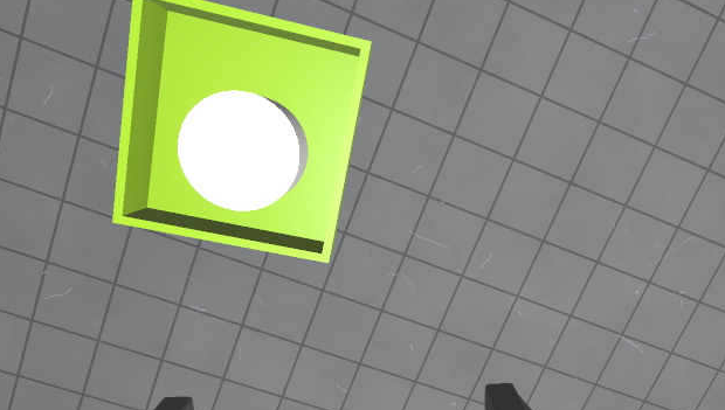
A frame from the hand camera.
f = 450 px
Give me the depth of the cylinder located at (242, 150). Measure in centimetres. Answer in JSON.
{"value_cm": 19.6}
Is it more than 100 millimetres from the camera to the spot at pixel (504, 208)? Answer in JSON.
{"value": true}
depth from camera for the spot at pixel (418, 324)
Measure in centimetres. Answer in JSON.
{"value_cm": 23.9}
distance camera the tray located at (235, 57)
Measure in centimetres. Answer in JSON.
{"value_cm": 21.6}
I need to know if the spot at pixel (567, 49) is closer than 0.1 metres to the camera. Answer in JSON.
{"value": false}
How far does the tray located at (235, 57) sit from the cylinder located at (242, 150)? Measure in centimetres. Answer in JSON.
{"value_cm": 5.0}
